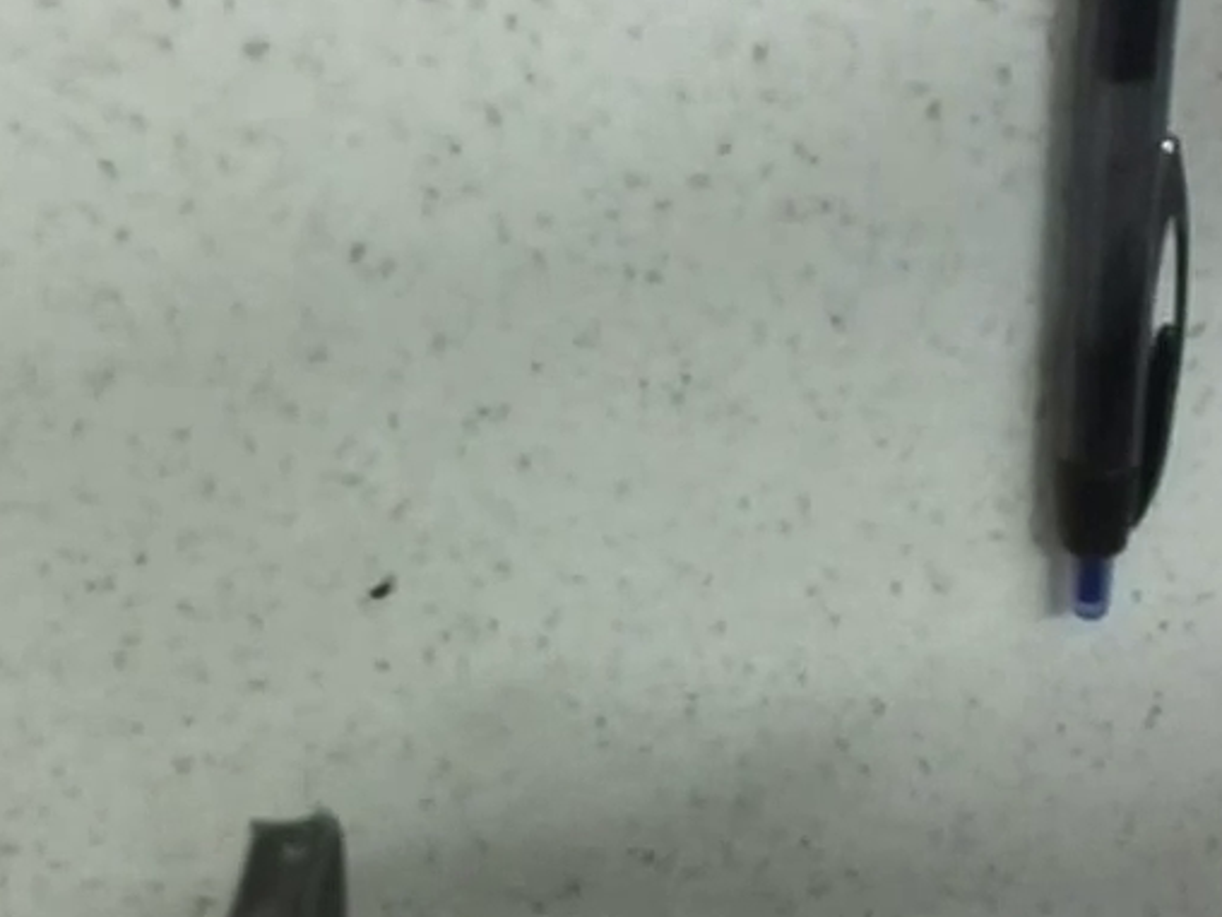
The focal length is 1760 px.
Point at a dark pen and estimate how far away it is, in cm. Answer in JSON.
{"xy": [1117, 256], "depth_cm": 21.1}
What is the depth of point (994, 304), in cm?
21.6
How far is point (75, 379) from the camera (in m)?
0.199
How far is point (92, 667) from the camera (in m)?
0.216
